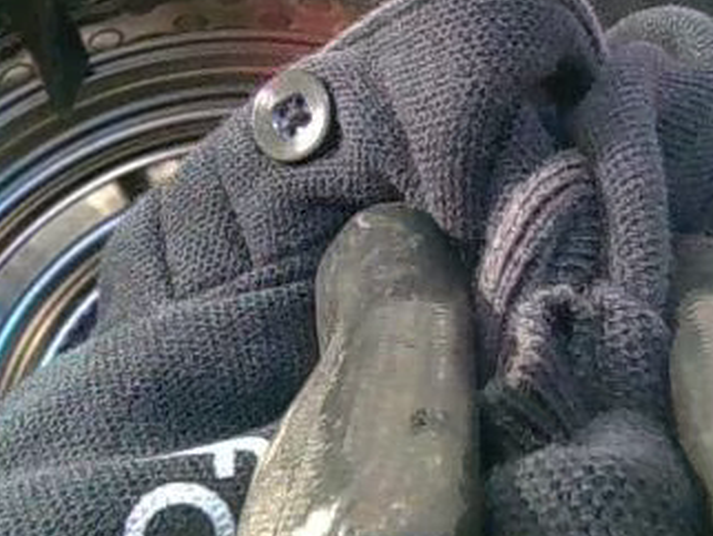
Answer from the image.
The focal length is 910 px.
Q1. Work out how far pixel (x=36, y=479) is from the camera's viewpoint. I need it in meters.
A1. 0.093 m from the camera.

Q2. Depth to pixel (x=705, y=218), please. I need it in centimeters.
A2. Roughly 9.7 cm from the viewpoint.

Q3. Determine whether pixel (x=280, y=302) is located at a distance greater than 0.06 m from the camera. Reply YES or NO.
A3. YES

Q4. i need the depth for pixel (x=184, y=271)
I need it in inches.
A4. I'd estimate 4.4 in.

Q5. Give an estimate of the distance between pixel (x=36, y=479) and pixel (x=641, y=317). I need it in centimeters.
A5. Around 6.0 cm.

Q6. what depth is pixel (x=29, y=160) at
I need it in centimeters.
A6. About 60.9 cm.

